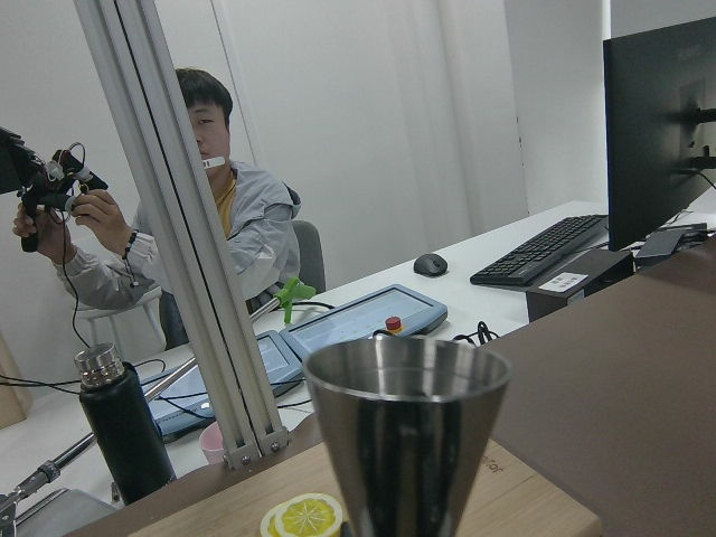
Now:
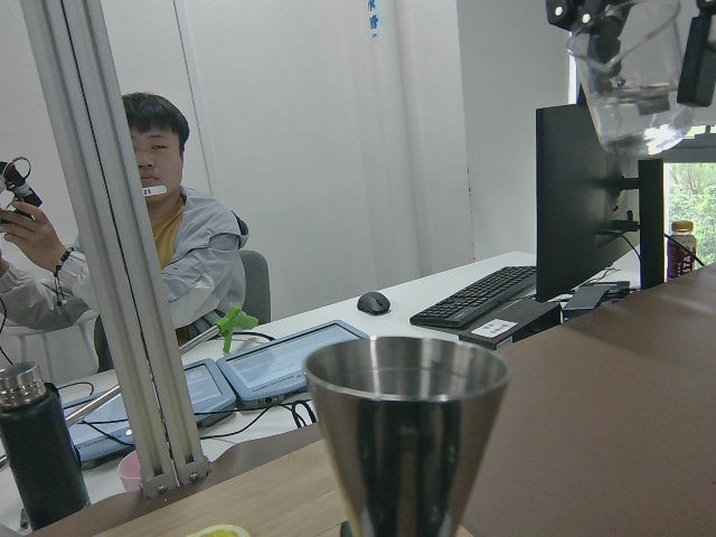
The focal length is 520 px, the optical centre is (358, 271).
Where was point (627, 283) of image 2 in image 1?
[703, 225]
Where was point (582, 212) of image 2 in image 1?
[655, 151]
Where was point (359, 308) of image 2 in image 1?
[416, 270]
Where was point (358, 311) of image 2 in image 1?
[415, 274]
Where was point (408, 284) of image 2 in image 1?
[464, 243]
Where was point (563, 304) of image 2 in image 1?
[635, 253]
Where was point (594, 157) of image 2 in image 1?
[667, 88]
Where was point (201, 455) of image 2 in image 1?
[281, 426]
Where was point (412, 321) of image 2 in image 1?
[472, 281]
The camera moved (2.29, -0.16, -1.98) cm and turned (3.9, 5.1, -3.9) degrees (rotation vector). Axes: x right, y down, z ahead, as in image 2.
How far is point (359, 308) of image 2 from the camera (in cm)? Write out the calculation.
Match in image 1: (416, 270)
Lens distortion: small
Without the rotation = (416, 270) rotated by (-3.9, -5.1, 3.9) degrees = (368, 308)
Parallax in x = 368 - 359 = 9 px, too small to triangulate
Estimated depth: about 135.0 cm
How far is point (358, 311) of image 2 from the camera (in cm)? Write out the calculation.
Match in image 1: (415, 274)
Lens distortion: small
Without the rotation = (415, 274) rotated by (-3.9, -5.1, 3.9) degrees = (367, 312)
Parallax in x = 367 - 358 = 9 px, too small to triangulate
Estimated depth: about 134.0 cm
